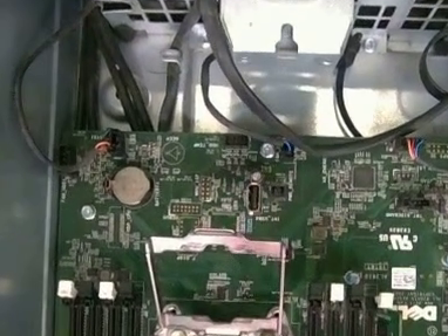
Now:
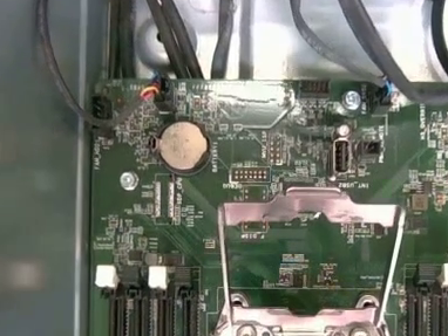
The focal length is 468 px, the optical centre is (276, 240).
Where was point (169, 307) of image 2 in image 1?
[117, 313]
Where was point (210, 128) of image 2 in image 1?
[154, 171]
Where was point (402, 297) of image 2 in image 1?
[305, 310]
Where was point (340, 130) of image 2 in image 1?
[254, 176]
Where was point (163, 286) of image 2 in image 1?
[111, 297]
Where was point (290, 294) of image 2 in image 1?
[215, 305]
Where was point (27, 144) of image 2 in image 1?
[3, 189]
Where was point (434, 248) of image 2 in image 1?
[332, 270]
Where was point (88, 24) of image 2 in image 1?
[58, 86]
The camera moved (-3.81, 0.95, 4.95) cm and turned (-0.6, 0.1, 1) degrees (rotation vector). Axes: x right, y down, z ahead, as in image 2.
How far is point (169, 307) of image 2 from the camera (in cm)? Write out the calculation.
Match in image 1: (117, 313)
Lens distortion: small
With the camera's turn undone = (117, 313) rotated by (0.6, -0.1, -1) degrees = (118, 311)
Disparity in x = 118 − 169 = -51 px
Pixels from centre = 118 − 276 = -158 px
Depth = (focal length × move right − pixels from centre × move ahead) ÷ disparity = (468 × (-3.81) − (-158) × 4.95) ÷ (-51) = (-1783.08 − (-782.1)) ÷ (-51) = -1000.98 ÷ (-51) = 19.6 cm
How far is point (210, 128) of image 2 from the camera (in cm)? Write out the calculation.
Match in image 1: (154, 171)
Lens distortion: small
With the camera's turn undone = (154, 171) rotated by (0.6, -0.1, -1) degrees = (152, 168)
Disparity in x = 152 − 210 = -58 px
Pixels from centre = 152 − 276 = -124 px
Depth = (focal length × move right − pixels from centre × move ahead) ÷ disparity = (468 × (-3.81) − (-124) × 4.95) ÷ (-58) = (-1783.08 − (-613.8)) ÷ (-58) = -1169.28 ÷ (-58) = 20.2 cm
